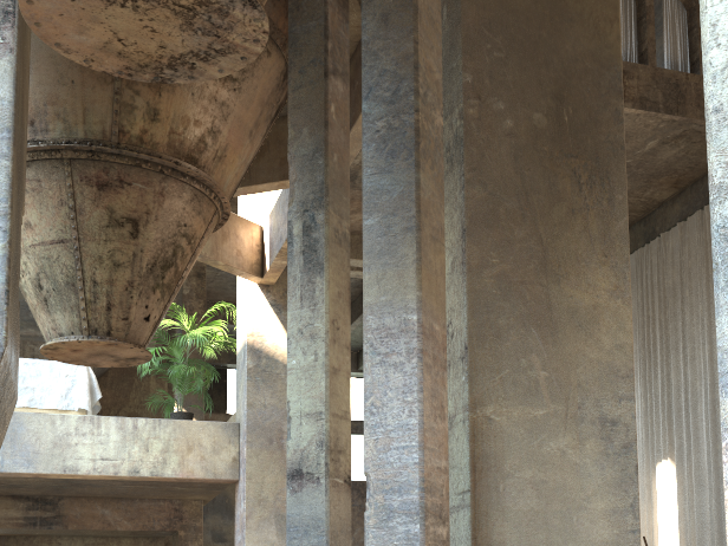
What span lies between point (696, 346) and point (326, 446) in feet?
42.5

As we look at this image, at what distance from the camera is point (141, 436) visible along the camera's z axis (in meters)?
12.4

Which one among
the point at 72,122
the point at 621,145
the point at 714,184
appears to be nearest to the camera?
the point at 714,184

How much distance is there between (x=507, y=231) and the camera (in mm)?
6254

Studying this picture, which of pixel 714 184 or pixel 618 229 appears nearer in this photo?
pixel 714 184

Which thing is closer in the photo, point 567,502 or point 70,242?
point 567,502

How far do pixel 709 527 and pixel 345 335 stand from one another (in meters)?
12.1

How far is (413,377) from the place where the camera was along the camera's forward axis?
16.4 feet

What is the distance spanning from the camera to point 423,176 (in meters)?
5.37

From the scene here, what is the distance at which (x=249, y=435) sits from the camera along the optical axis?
12.4 metres

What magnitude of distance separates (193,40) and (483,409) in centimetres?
278

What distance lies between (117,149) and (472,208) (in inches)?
109

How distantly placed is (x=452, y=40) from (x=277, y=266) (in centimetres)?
606

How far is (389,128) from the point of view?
547 centimetres

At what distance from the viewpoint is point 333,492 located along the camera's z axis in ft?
21.7

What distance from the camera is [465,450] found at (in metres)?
5.80

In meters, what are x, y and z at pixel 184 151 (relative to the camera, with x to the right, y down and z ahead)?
(-1.29, -0.85, 7.97)

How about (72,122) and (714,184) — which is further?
(72,122)

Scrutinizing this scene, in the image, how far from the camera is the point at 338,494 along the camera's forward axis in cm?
667

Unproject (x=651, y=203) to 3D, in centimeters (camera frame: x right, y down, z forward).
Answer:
(547, -130, 2014)

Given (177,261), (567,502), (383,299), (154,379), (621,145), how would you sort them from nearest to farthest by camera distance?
(383,299) → (567,502) → (621,145) → (177,261) → (154,379)

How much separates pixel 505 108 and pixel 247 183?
425 centimetres

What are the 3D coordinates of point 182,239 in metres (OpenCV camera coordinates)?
(-1.37, -0.24, 8.16)
